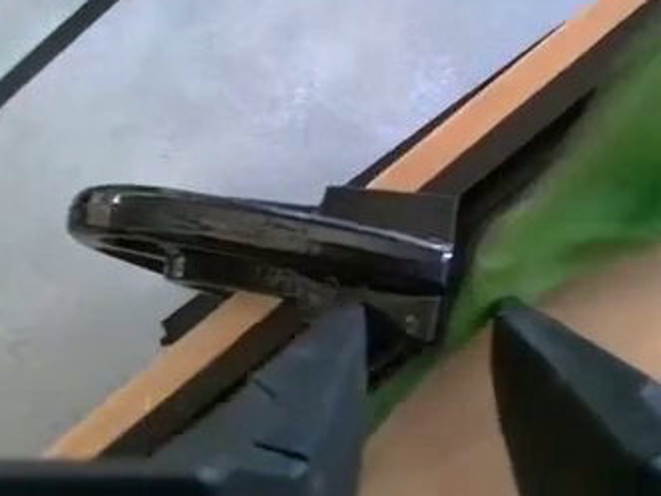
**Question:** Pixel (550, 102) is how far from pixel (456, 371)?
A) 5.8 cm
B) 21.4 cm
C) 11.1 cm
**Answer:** A)

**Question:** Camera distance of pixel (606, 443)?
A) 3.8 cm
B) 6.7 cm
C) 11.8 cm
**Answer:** B)

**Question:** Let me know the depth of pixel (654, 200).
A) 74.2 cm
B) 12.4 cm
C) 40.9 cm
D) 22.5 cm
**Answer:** B)

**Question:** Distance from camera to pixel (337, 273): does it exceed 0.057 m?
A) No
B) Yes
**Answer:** B)

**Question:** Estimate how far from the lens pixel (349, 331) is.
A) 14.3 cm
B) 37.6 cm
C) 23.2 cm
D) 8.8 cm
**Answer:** D)

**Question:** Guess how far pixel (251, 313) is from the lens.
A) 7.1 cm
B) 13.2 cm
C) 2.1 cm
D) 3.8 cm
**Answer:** B)

